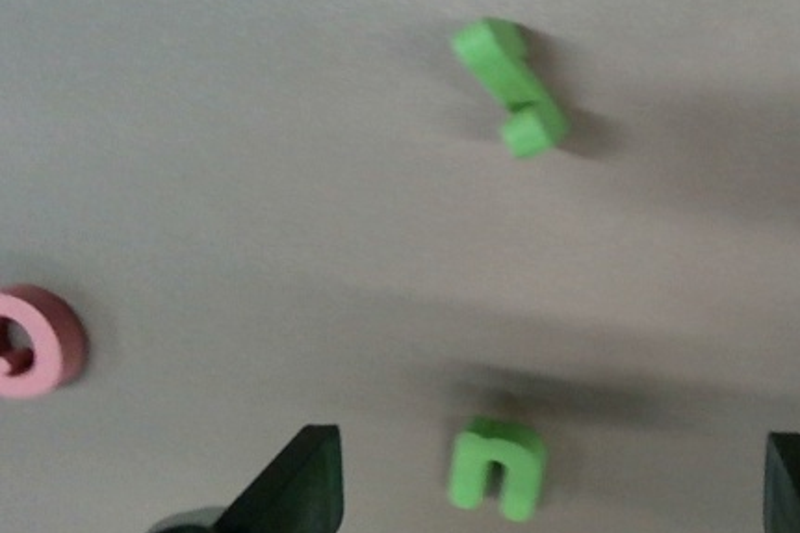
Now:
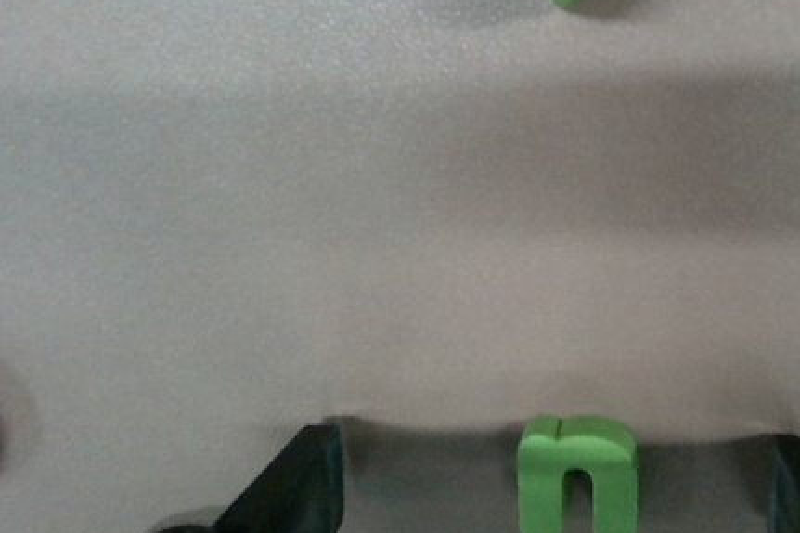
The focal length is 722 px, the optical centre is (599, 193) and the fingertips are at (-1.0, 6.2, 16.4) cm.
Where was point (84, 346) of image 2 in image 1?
[155, 303]
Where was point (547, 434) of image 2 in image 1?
[478, 433]
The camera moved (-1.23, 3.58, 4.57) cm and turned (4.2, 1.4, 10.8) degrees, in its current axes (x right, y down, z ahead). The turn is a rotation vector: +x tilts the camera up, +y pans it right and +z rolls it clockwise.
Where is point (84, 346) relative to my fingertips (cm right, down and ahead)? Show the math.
Match in image 1: (155, 303)
Lens distortion: small
Without the rotation = (155, 303) rotated by (-4.2, -1.4, -10.8) degrees = (157, 446)
Disparity in y = 446 - 346 = 100 px
Pixels from centre = 446 - 193 = 253 px
Depth = (focal length * move down - pixels from centre * move ahead) / disparity = (722 * 3.58 - 253 * 4.57) / 100 = (2584.76 - 1156.21) / 100 = 1428.55 / 100 = 14.3 cm
Right of the camera ≈ -10.4 cm
Down from the camera ≈ 3.0 cm
From the fingertips = (right, down, depth) - fingertips = (-10.4, 3.0, 14.3) - (-1.0, 6.2, 16.4) = (-9.4, -3.2, -2.1) cm
If I closed now, would that point be between the fingertips? no
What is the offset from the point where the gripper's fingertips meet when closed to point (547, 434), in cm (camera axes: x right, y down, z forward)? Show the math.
Match in image 1: (478, 433)
Lens distortion: small
Without the rotation = (478, 433) rotated by (-4.2, -1.4, -10.8) degrees = (510, 515)
Disparity in y = 515 - 434 = 81 px
Pixels from centre = 515 - 193 = 322 px
Depth = (focal length * move down - pixels from centre * move ahead) / disparity = (722 * 3.58 - 322 * 4.57) / 81 = (2584.76 - 1471.54) / 81 = 1113.22 / 81 = 13.7 cm
Right of the camera = (x - centre x) * depth / focal length = (547 - 599) * 13.7 / 722 = -1.0 cm
Down from the camera = (y - centre y) * depth / focal length = (434 - 193) * 13.7 / 722 = 4.6 cm
From the fingertips = (right, down, depth) - fingertips = (-1.0, 4.6, 13.7) - (-1.0, 6.2, 16.4) = (0.0, -1.6, -2.7) cm
If I closed now, would that point be between the fingertips? no
